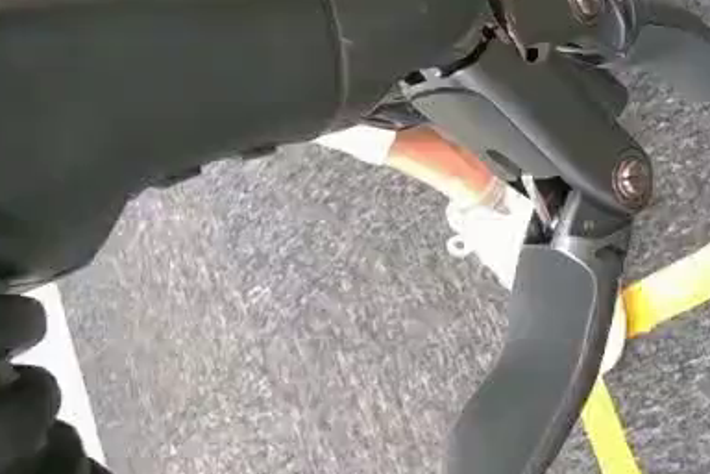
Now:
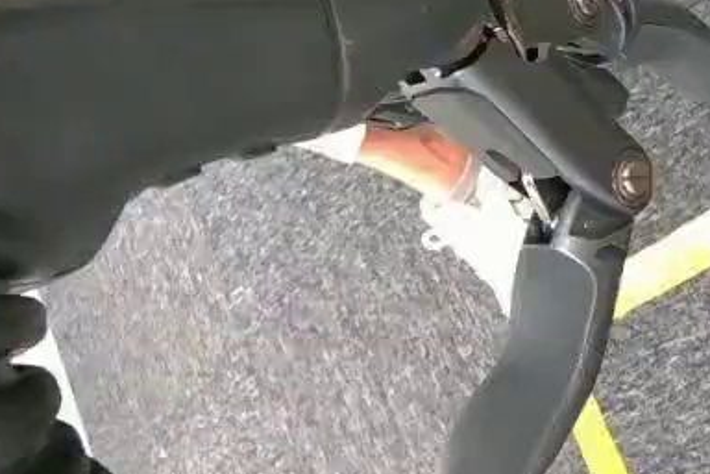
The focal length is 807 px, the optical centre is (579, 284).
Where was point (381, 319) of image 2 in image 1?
[400, 324]
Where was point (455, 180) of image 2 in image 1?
[485, 186]
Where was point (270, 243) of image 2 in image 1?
[290, 243]
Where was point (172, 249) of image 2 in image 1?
[191, 245]
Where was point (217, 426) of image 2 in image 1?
[228, 426]
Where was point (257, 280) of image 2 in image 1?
[276, 280]
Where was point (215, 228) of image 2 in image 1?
[235, 226]
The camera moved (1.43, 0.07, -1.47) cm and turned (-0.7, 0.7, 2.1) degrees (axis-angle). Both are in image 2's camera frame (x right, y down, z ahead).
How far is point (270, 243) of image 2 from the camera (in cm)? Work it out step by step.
Same point in image 1: (290, 243)
Lens distortion: small
Corrected for the turn = (290, 243) rotated by (0.7, -0.7, -2.1) degrees = (277, 244)
Parallax in x = 277 - 270 = 7 px, too small to triangulate
Depth by eye ≈ 103.5 cm
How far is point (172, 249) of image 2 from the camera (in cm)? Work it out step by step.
Same point in image 1: (191, 245)
Lens distortion: small
Corrected for the turn = (191, 245) rotated by (0.7, -0.7, -2.1) degrees = (177, 249)
Parallax in x = 177 - 172 = 5 px, too small to triangulate
Depth by eye ≈ 117.7 cm
